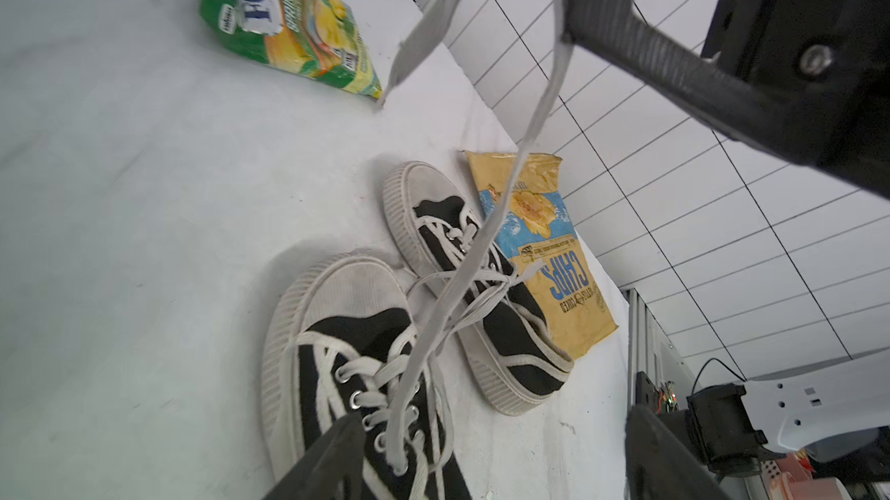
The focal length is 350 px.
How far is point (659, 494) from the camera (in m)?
0.07
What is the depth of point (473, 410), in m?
0.30
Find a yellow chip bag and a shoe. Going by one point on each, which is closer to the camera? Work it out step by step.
Yellow chip bag: pixel (538, 236), depth ~ 47.9 cm
Shoe: pixel (342, 332), depth ~ 20.6 cm
Comparison: 20.6 < 47.9
Answer: shoe
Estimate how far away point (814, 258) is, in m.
0.55
